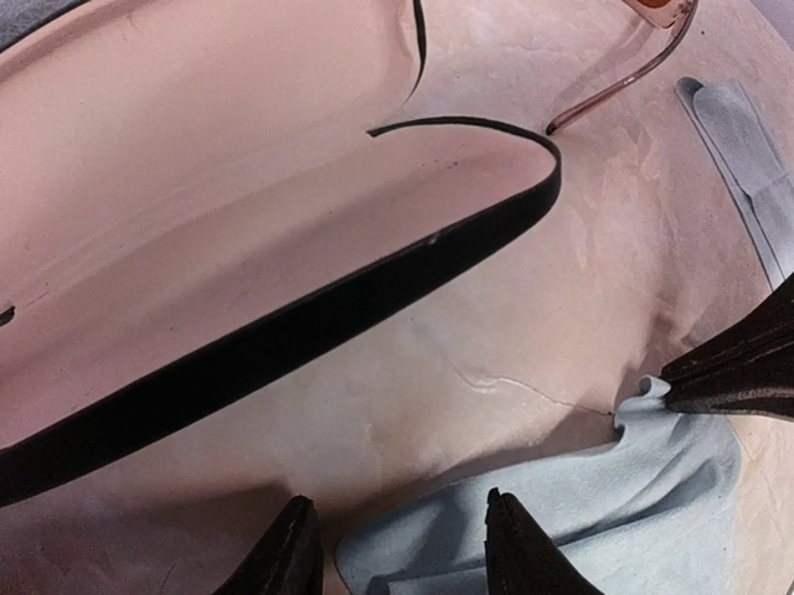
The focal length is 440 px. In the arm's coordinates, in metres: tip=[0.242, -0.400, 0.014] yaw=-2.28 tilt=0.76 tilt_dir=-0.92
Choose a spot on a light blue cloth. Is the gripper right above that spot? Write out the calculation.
Light blue cloth: at (596, 521)
Going straight down, the gripper lands at: (398, 509)
Offset right in the image: about 0.058 m
Offset up in the image: about -0.011 m
Image right, in the arm's axes = (cos(yaw), sin(yaw)) = (cos(-2.28), sin(-2.28)) = (-0.651, -0.759)
Image up, in the arm's axes = (-sin(yaw), cos(yaw)) = (0.759, -0.651)
Move = offset right * image right + offset up * image up = 0.058 * (-0.651, -0.759) + (-0.011) * (0.759, -0.651) = (-0.046, -0.037) m
Target = tip + move = (0.242, -0.400) + (-0.046, -0.037) = (0.196, -0.437) m
Length of the move = sqrt((-0.046)^2 + (-0.037)^2) = 0.059 m
Lined up (within 0.02 m)? 0.059 >= 0.02, so no
